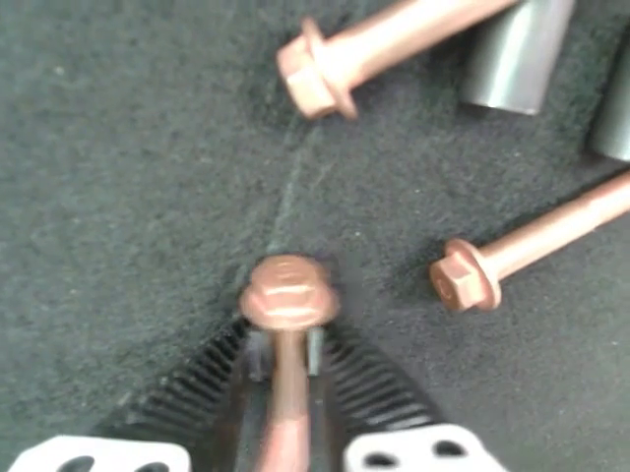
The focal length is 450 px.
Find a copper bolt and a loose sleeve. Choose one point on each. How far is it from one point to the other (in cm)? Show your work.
Copper bolt: pixel (288, 294), depth ≈ 10.4 cm
Loose sleeve: pixel (517, 49), depth ≈ 9.3 cm
Difference in the image plane ≈ 7.1 cm
Depth difference = 10.4 − 9.3 = 1.1 cm
Straight-line distance = √(difference in the image plane² + depth difference²) = √(7.1² + 1.1²) = 7.2 cm
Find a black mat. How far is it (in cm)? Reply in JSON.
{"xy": [118, 177], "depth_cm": 9.7}
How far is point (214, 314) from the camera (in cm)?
11.9
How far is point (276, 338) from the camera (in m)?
0.109
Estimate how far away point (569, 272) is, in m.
0.136
